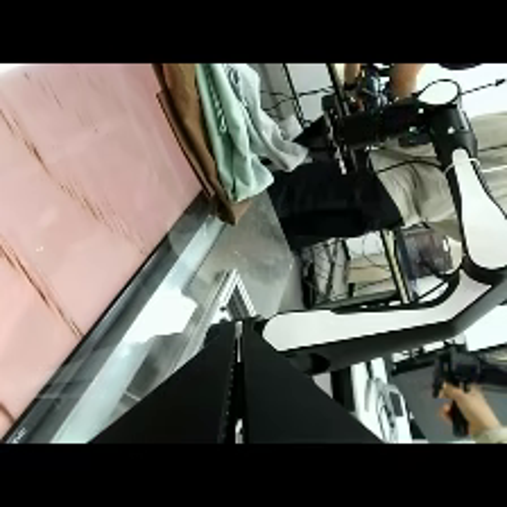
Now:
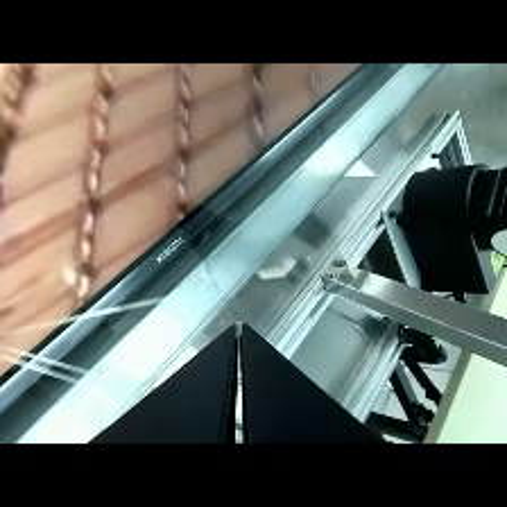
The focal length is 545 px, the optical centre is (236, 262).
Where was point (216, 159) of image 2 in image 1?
[51, 350]
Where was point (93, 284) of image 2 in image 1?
out of view
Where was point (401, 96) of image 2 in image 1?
[192, 264]
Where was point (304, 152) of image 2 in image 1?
[122, 327]
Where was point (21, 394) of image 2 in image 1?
out of view
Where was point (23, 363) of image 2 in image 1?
out of view
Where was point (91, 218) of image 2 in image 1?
out of view
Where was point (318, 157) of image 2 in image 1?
[133, 329]
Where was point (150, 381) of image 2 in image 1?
out of view
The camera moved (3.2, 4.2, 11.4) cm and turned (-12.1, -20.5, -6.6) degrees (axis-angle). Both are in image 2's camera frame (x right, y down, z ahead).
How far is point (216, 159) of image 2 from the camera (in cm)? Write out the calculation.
Match in image 1: (51, 350)
Lens distortion: small
Without the rotation = (51, 350) rotated by (12.1, 20.5, 6.6) degrees = (252, 222)
Disparity in y = 222 − 159 = 63 px
Pixels from centre = 222 − 262 = -40 px
Depth = (focal length × move down − pixels from centre × move ahead) / disparity = (545 × 4.2 − (-40) × 11.4) / 63 = (2289 − (-456)) / 63 = 2745 / 63 = 43.6 cm
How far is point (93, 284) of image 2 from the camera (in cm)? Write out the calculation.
Match in image 1: out of view, so can't triangulate
Estimated depth ≈ 35.4 cm
